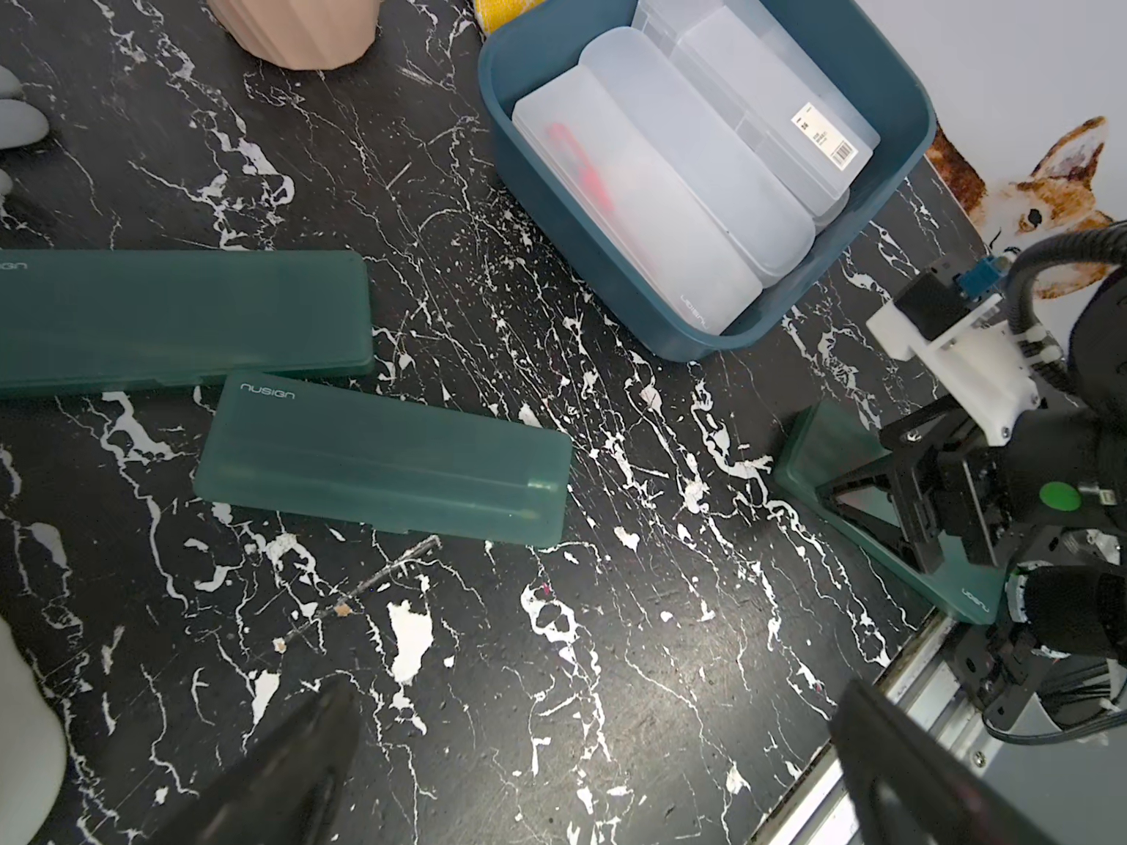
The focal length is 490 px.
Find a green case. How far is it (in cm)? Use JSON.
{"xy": [47, 322], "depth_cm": 24.9}
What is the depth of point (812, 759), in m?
0.33
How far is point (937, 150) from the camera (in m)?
0.57
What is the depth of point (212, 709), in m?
0.25
